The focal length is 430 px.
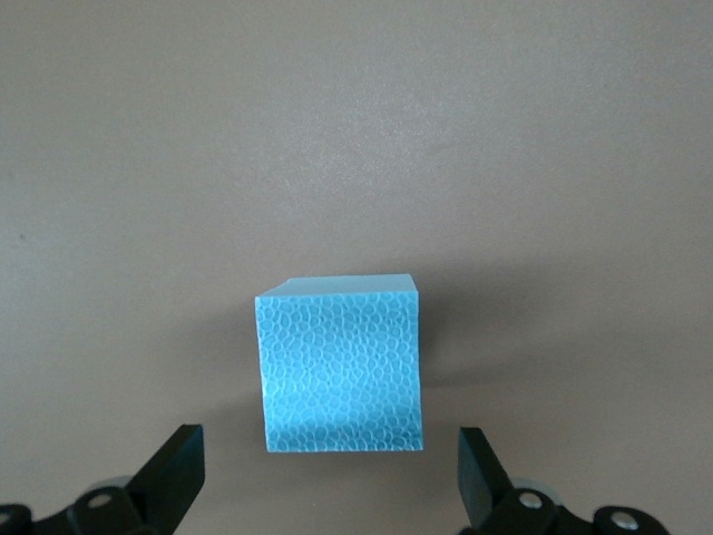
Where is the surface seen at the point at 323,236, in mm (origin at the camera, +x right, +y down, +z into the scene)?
(-17, -17, 208)

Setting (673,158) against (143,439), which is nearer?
(673,158)

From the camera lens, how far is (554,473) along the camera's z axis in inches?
8.48

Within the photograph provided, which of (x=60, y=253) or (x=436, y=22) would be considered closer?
(x=436, y=22)

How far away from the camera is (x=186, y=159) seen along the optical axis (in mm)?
207

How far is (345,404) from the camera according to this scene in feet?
0.493

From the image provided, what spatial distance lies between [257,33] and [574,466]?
0.259 m

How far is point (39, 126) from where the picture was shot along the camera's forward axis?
209 mm

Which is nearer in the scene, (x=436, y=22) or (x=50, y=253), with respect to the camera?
(x=436, y=22)

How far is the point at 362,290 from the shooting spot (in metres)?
0.156

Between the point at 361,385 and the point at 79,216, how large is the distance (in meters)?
0.168

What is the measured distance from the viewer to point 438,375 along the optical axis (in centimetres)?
21.3

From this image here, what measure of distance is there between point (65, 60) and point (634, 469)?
34.2 centimetres

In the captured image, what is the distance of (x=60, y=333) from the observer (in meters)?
0.222

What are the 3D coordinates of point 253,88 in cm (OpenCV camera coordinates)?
(-5.0, -8.6, 20.1)

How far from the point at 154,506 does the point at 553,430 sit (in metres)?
0.181

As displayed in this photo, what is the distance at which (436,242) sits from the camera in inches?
8.07

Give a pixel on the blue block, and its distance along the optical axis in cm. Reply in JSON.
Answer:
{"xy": [341, 367], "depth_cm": 14.9}
